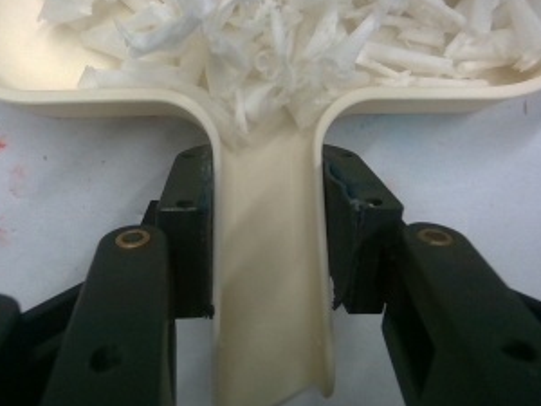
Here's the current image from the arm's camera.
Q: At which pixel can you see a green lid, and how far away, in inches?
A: I can't find the green lid in this picture.
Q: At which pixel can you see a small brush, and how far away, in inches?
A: There isn't a small brush in this view.
Q: Work out how far the spot at pixel column 246, row 156 is from the camera's viewpoint.
A: ~4.0 inches
Q: The spot at pixel column 485, row 136 and the spot at pixel column 201, row 249: which one is nearer to the camera?
A: the spot at pixel column 201, row 249
Q: From where this photo was taken, how far away is the white shreds @ column 312, row 42?
A: ~4.0 inches
